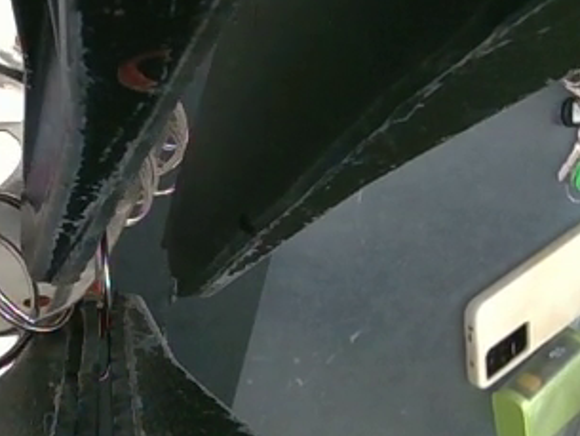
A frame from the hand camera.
- distance from camera to the green box at [544, 395]? [millimeters] Just the number.
= 713
- Check whether the distance from the camera to the white phone at [537, 299] is below 520 millimetres. Write 1 for yes and 0 for no.
= 0
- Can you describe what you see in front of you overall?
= Dark, worn gripper parts fill much of the upper and left side of the view, with some metal rings and coiled wire at the left. Beyond them is a dull grey surface with a cream-colored phone and a bright green object at the lower right. A few small items, partly cut off, sit at the upper right edge.
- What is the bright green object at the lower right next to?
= A cream-colored phone
- For this image, is the spot at [558, 292] less than 400 millimetres away from the camera? Write 1 for yes and 0 for no.
= 0
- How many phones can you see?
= You can see one phone.
- Ranking the spot at [504, 419] and the spot at [251, 275] by distance from the camera, which comes out farther?
= spot at [504, 419]
